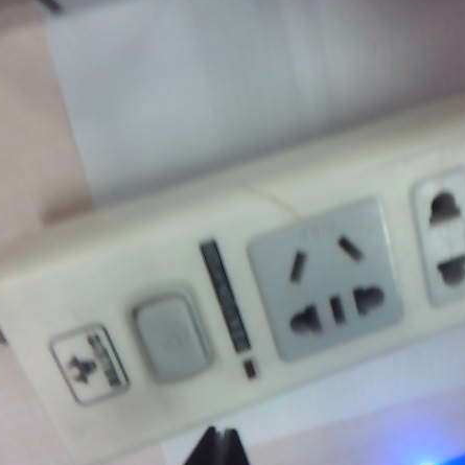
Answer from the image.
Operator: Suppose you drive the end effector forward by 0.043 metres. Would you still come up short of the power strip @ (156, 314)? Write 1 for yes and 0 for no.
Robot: 0
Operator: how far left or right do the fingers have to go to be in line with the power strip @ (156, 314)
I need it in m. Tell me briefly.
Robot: Taken left-right from the claw, the power strip @ (156, 314) is located 0.017 metres to the left.
